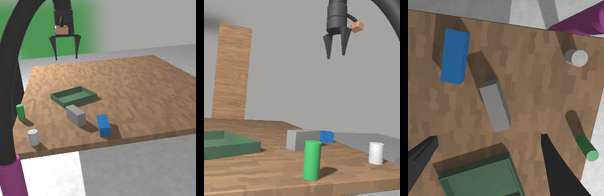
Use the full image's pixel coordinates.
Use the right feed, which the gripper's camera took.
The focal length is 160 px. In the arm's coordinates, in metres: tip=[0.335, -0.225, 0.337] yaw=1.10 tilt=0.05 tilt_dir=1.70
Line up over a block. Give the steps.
Block: at (496, 105)
Going straight down, the gripper lands at: (507, 70)
Offset right in the picture ≈ -0.028 m
Offset up in the picture ≈ -0.078 m
Picture right, in the arm's axes = (cos(yaw), sin(yaw)) = (cos(1.10), sin(1.10)) = (0.454, 0.891)
Picture up, in the arm's axes = (-sin(yaw), cos(yaw)) = (-0.891, 0.454)
Move = offset right × picture right + offset up × picture up = -0.028 × (0.454, 0.891) + (-0.078) × (-0.891, 0.454) = (0.057, -0.060) m
Target = tip + move = (0.335, -0.225) + (0.057, -0.060) = (0.392, -0.285) m
Distance to move = √(0.057² + (-0.060)²) = 0.083 m
Lined up to begin with (within 0.02 m)? 0.083 ≥ 0.02, so no
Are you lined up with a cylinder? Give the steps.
Cylinder: at (576, 57)
Going straight down, the gripper lands at: (507, 70)
Offset right in the picture ≈ 0.170 m
Offset up in the picture ≈ 0.037 m
Picture right, in the arm's axes = (cos(yaw), sin(yaw)) = (cos(1.10), sin(1.10)) = (0.454, 0.891)
Picture up, in the arm's axes = (-sin(yaw), cos(yaw)) = (-0.891, 0.454)
Move = offset right × picture right + offset up × picture up = 0.170 × (0.454, 0.891) + 0.037 × (-0.891, 0.454) = (0.044, 0.168) m
Target = tip + move = (0.335, -0.225) + (0.044, 0.168) = (0.379, -0.057) m
Distance to move = √(0.044² + 0.168²) = 0.174 m
Lined up (within 0.02 m)? 0.174 ≥ 0.02, so no
